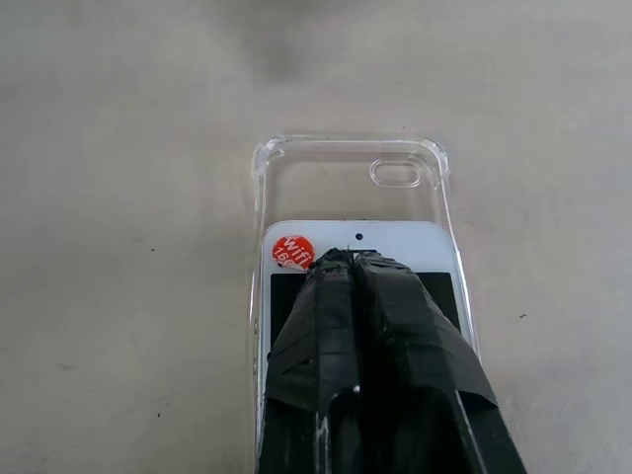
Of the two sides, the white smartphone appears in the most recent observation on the right.
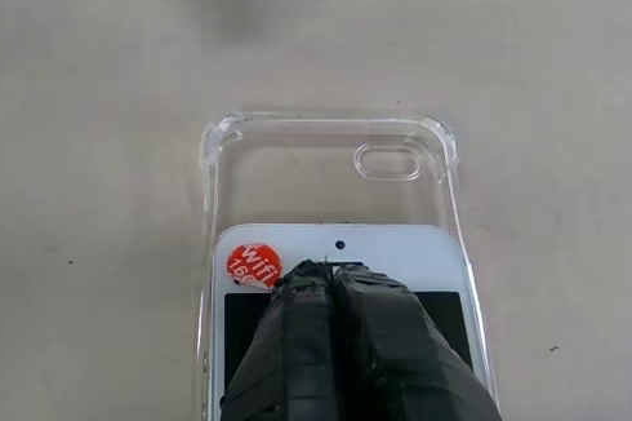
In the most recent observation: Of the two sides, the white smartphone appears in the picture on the right.
